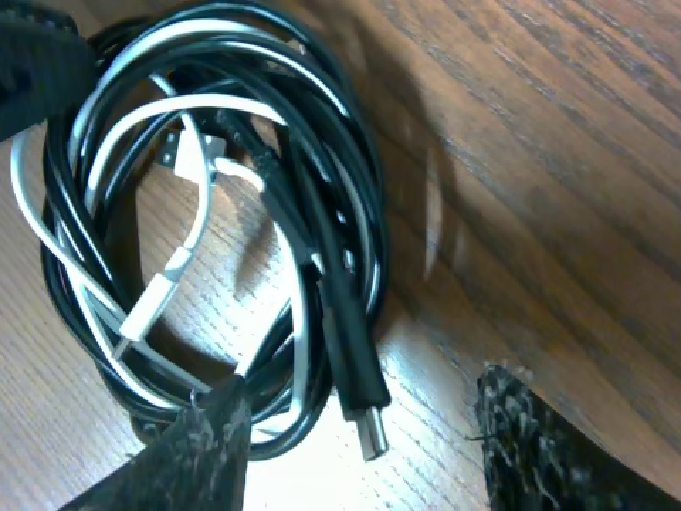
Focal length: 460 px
farther from lens, point (21,244) or point (657,154) ... point (21,244)
distance from point (641,436) to point (257,443) (centimetres) ... 9.6
point (257,443) range from camera (centimetres) ... 12.6
distance between point (325,393) and point (657,154) (centimetres) ... 9.7
